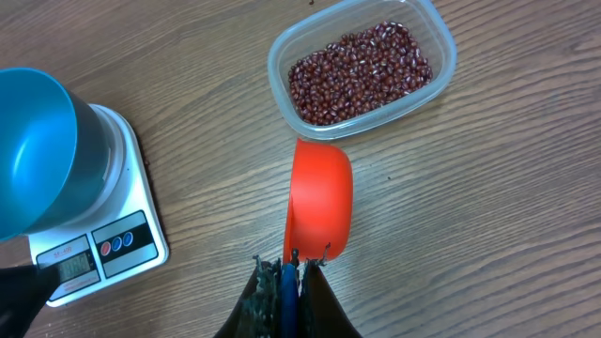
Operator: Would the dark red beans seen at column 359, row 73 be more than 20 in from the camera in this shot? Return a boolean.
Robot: False
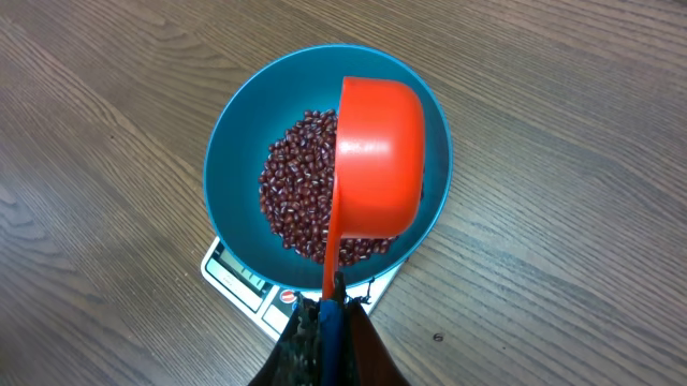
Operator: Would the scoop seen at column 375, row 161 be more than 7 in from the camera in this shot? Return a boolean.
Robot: False
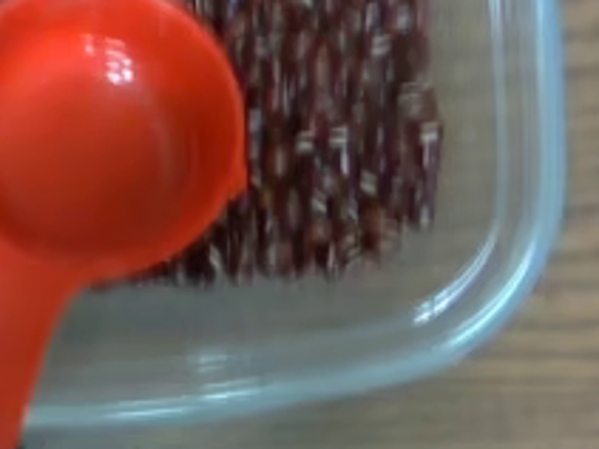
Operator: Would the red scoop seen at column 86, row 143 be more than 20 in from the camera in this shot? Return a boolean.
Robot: False
